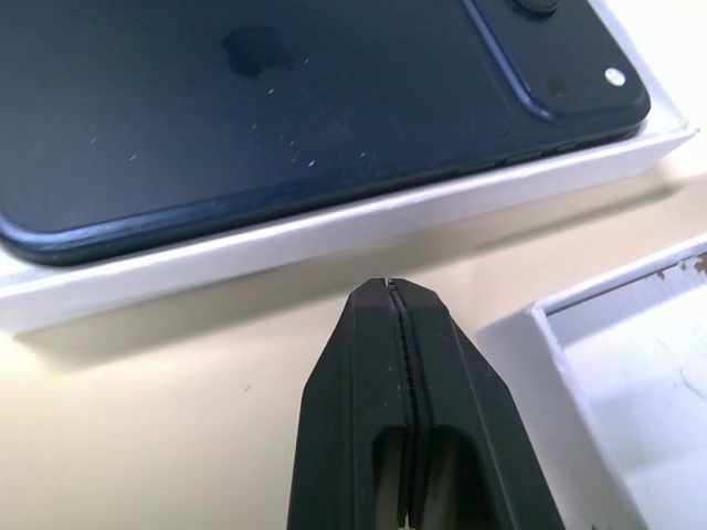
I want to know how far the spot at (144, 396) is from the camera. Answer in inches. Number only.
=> 4.2
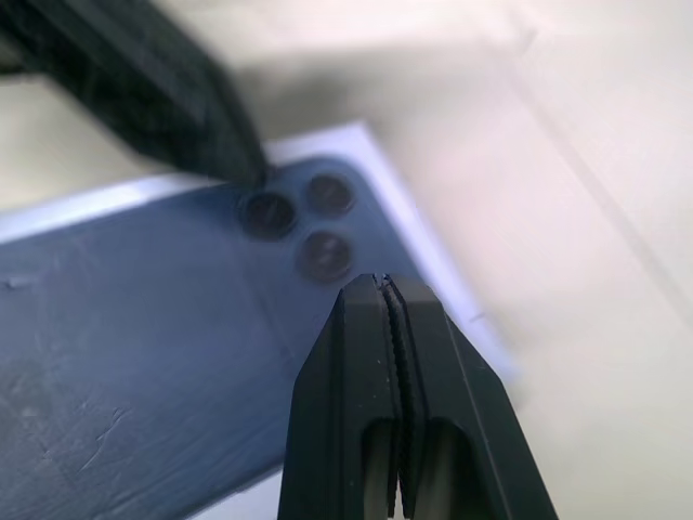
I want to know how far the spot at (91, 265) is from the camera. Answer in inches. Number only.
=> 4.3
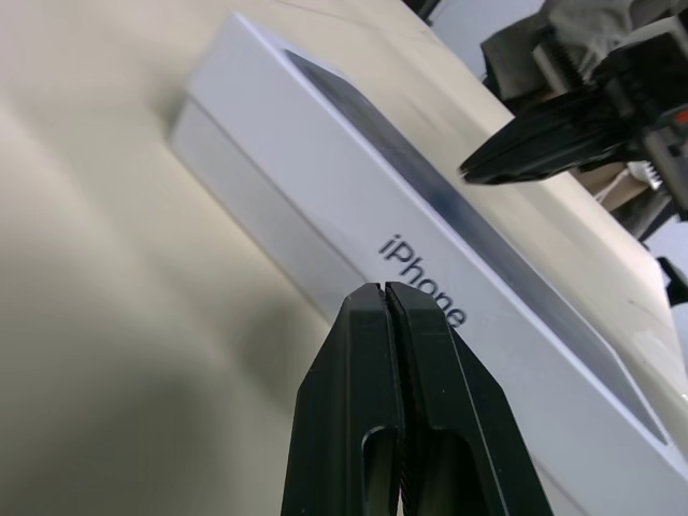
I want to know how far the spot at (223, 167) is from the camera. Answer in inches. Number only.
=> 5.1
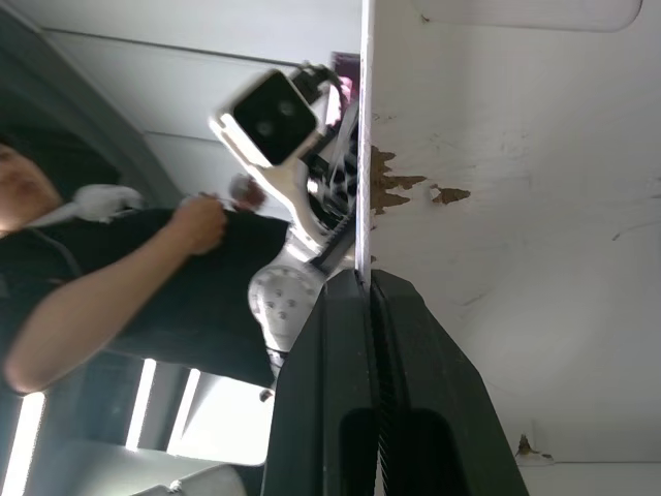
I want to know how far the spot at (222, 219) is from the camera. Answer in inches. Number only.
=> 32.1
